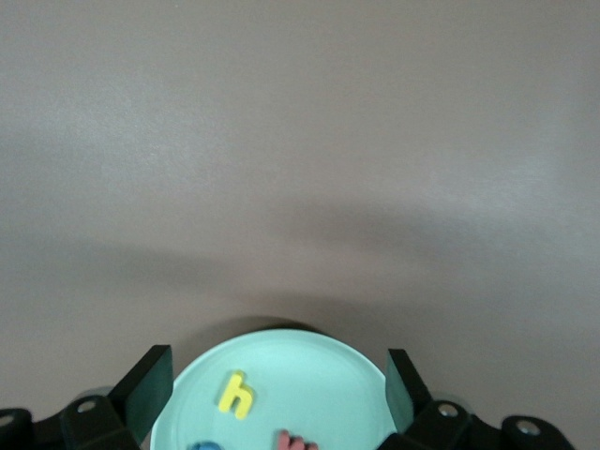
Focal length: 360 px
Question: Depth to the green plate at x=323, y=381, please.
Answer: ~299 millimeters

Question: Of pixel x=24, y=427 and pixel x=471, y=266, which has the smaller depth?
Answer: pixel x=24, y=427

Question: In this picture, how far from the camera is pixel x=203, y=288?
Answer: ~290 millimeters

